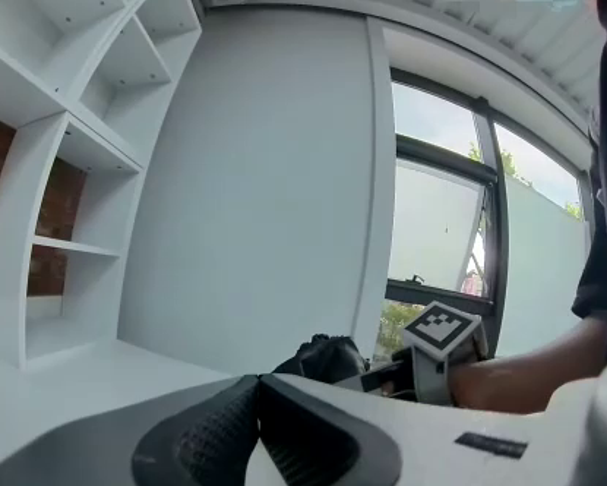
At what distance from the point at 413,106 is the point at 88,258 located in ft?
6.733

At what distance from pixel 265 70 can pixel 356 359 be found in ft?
4.263

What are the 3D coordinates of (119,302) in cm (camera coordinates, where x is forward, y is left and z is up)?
(46.8, 51.0, -15.9)

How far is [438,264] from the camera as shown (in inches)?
53.74

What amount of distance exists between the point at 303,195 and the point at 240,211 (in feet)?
0.858

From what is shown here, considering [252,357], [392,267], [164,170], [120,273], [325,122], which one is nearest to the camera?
[120,273]

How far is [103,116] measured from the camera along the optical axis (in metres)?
0.522

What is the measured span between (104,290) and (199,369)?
0.354 m

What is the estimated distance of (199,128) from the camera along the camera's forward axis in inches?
35.88

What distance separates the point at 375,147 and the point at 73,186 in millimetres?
1209

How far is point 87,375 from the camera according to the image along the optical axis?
25.8cm

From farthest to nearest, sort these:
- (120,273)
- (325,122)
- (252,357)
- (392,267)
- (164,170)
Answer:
(392,267) > (325,122) > (164,170) > (252,357) > (120,273)

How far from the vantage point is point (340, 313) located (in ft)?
2.765

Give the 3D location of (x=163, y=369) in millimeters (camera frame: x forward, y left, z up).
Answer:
(408, 328, -305)

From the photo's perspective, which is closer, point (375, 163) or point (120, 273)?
point (120, 273)

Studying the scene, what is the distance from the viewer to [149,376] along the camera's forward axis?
35.8cm

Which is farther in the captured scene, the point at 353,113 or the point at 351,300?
the point at 353,113

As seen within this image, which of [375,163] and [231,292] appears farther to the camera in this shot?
[375,163]

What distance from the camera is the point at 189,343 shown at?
75.2cm

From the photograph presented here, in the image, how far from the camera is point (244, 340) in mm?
783

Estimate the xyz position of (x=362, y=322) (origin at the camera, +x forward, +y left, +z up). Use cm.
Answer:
(84.0, -23.6, -30.5)

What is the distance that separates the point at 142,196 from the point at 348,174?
3.001 feet

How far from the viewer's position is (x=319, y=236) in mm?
883
